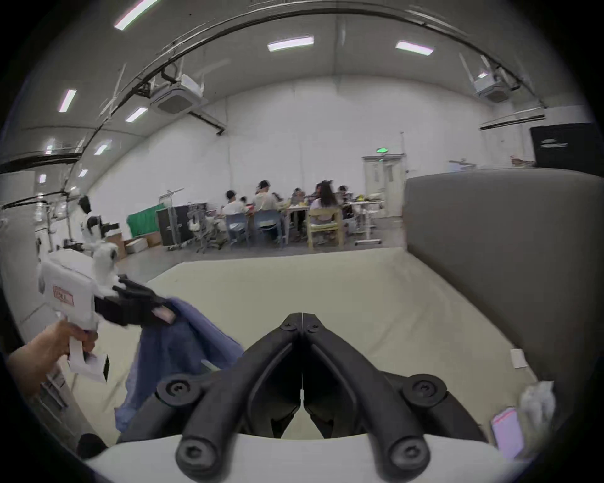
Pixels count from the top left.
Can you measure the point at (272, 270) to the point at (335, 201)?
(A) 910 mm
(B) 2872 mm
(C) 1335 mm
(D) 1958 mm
(D)
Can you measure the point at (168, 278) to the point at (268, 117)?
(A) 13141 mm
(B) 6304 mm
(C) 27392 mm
(B)
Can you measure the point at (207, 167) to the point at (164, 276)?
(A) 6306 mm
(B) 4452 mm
(A)
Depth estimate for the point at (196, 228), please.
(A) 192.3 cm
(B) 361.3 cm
(B)
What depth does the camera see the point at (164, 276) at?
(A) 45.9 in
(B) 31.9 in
(A)
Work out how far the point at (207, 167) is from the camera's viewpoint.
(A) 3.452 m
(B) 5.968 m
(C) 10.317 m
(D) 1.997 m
(B)
